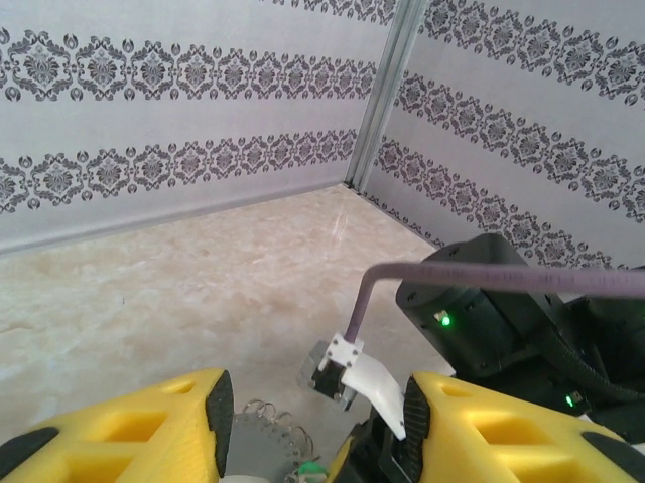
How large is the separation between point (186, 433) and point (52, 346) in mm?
398

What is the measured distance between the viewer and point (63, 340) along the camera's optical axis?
1.273 ft

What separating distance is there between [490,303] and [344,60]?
610mm

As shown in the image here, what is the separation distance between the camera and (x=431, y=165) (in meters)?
0.775

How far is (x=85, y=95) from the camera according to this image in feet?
1.499

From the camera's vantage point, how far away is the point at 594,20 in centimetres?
54.3

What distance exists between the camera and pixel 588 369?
194mm

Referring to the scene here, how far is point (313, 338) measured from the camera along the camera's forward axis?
1.538ft

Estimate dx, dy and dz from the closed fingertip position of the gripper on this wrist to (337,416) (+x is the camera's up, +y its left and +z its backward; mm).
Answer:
(-136, -20, -299)

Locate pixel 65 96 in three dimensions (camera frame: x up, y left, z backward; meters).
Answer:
(0.169, 0.284, -0.444)

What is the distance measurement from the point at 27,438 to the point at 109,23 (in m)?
0.500

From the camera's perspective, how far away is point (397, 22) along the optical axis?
2.379 ft

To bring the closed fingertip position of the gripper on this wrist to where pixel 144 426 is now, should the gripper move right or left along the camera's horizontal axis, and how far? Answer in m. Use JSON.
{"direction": "left", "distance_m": 0.033}

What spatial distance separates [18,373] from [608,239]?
2.483ft

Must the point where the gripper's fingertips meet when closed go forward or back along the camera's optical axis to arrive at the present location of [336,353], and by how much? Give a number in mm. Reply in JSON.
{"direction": "forward", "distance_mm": 162}

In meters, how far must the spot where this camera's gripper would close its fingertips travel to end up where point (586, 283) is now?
0.103

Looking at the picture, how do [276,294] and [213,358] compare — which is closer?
[213,358]

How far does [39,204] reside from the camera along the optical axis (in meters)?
0.487

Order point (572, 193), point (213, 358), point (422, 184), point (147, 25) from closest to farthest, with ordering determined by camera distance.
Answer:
point (213, 358) < point (147, 25) < point (572, 193) < point (422, 184)

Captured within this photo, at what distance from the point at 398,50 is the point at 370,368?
668 millimetres

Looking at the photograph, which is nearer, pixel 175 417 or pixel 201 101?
pixel 175 417

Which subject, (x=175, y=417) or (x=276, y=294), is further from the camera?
(x=276, y=294)

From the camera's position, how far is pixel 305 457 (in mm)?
351

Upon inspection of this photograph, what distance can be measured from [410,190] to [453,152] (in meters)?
0.121

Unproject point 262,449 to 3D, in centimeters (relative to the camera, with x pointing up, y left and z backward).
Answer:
(-18.1, 4.7, -34.8)

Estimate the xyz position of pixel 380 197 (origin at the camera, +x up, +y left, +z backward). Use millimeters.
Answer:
(105, -144, -883)

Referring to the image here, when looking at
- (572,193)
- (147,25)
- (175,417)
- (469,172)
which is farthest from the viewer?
(469,172)
